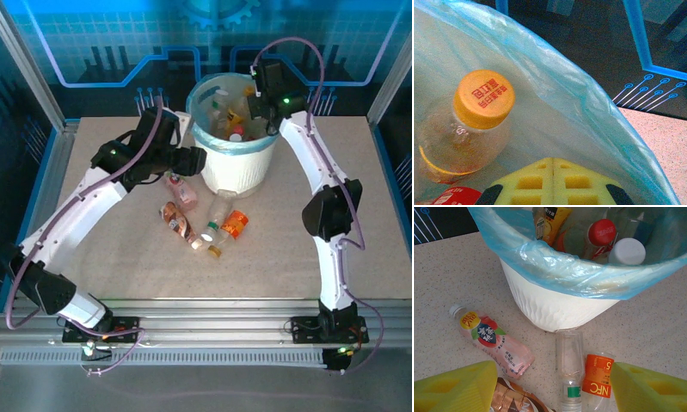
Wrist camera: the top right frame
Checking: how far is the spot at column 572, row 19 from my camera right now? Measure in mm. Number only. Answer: 241
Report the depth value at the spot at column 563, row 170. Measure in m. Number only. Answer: 0.074
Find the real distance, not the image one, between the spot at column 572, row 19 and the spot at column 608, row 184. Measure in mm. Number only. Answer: 236
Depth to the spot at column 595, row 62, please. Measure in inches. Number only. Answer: 12.3
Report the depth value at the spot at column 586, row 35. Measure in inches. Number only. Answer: 10.4
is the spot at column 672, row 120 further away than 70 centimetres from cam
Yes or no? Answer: No
